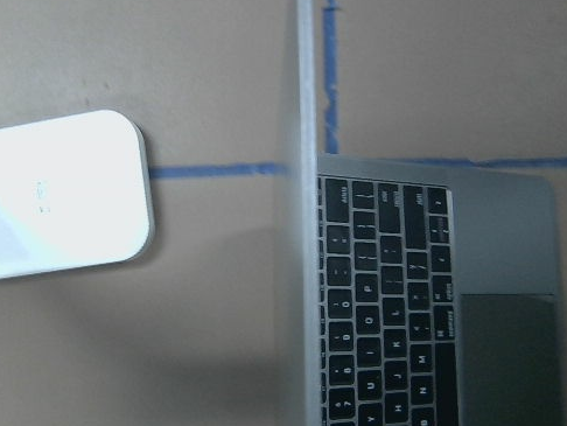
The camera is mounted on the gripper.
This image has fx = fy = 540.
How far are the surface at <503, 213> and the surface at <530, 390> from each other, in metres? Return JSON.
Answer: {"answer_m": 0.127}
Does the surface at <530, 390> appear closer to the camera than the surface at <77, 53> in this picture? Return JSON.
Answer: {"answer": true}
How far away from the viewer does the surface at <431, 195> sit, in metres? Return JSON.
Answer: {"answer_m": 0.406}
